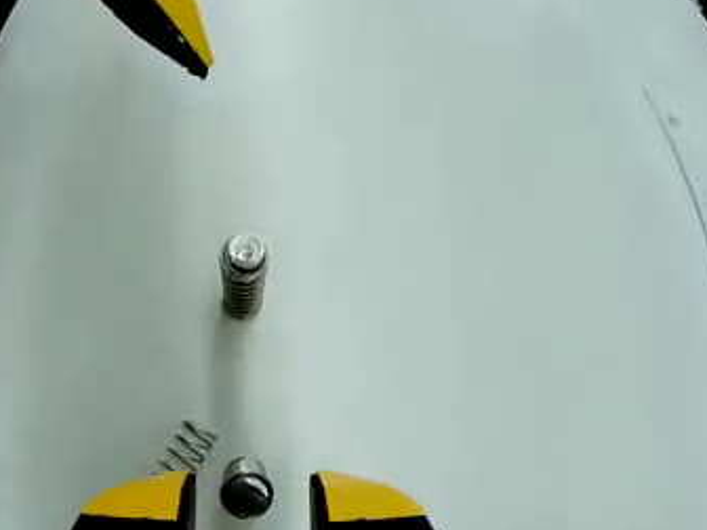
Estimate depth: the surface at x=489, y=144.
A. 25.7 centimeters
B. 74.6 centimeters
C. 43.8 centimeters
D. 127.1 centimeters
A

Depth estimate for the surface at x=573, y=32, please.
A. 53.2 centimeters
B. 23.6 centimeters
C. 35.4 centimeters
C

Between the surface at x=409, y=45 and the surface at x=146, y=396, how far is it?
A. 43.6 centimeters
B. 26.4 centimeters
B

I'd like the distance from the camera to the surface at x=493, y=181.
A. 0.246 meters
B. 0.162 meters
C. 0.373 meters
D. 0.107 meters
A

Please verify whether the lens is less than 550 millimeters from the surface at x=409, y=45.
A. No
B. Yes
B

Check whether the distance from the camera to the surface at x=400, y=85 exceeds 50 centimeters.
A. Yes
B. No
B

